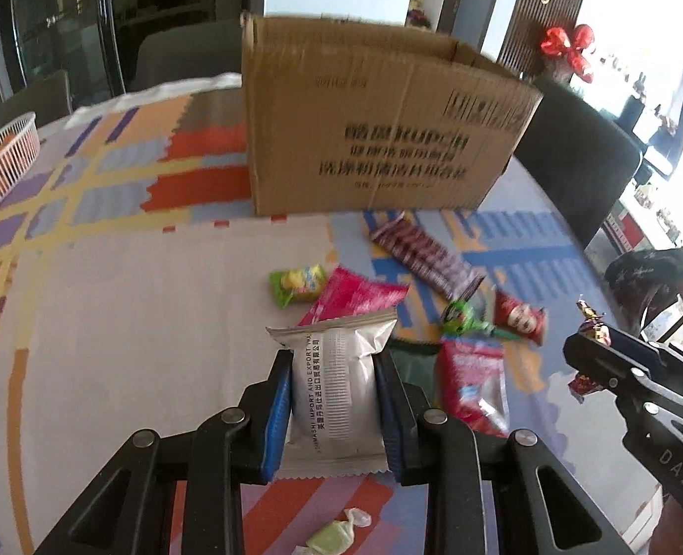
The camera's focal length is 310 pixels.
depth reading for the silver packet (mm):
96
can see the open cardboard box:
yes
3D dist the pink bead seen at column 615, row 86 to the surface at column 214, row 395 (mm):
can't see any pink bead
